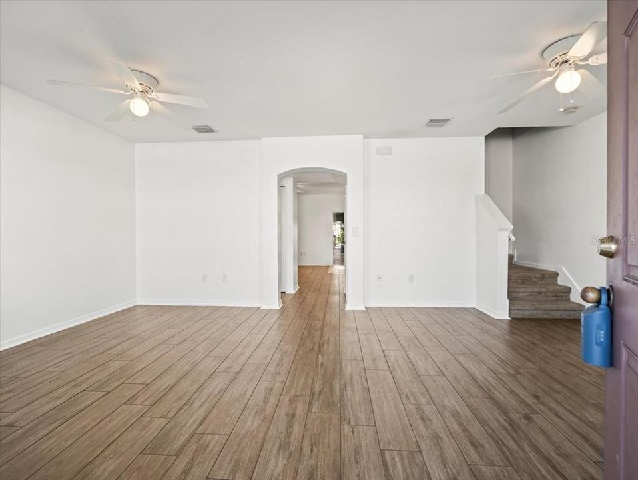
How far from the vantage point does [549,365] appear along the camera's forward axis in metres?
2.72

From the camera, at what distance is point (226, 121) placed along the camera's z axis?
13.6 feet

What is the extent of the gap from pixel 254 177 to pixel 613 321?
15.7 feet

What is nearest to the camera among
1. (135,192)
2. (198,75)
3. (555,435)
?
(555,435)

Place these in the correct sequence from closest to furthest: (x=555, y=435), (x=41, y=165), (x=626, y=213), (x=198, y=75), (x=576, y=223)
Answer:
(x=626, y=213) → (x=555, y=435) → (x=198, y=75) → (x=41, y=165) → (x=576, y=223)

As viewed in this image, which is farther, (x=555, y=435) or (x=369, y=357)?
(x=369, y=357)

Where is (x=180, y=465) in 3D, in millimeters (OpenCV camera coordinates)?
(-728, 1182, 1546)

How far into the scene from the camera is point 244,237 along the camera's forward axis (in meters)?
5.05

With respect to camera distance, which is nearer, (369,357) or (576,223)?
(369,357)

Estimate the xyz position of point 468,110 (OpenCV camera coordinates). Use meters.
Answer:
(1.91, -1.65, 3.77)

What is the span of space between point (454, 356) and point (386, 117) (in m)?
3.03

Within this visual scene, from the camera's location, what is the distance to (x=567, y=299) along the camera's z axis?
436cm

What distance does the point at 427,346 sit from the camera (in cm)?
320

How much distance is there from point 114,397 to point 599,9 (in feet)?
14.6

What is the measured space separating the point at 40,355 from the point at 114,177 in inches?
111

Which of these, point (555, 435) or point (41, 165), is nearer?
point (555, 435)

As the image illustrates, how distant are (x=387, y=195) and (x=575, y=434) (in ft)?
12.3

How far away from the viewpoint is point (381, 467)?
154 cm

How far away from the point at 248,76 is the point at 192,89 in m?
0.71

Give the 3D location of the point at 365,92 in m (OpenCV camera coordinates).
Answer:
(0.52, -1.64, 3.28)

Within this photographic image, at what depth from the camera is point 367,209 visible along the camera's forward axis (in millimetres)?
4988

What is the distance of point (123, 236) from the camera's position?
16.1 feet

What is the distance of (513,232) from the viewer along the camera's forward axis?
5.91m
